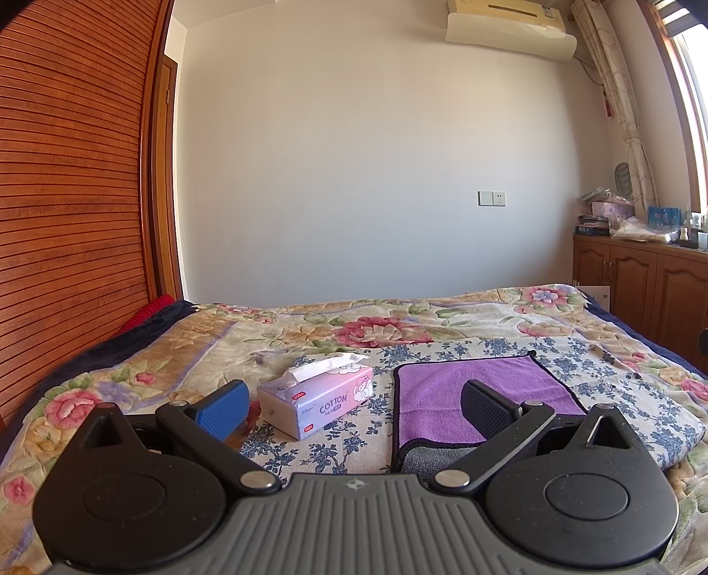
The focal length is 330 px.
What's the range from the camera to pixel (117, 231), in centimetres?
73.2 cm
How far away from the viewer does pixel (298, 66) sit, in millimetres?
1570 mm
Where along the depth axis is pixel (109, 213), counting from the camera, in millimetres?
691 mm
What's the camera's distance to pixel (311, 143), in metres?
1.700 m
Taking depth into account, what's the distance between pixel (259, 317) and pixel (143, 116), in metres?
0.800 m
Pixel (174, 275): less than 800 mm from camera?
no
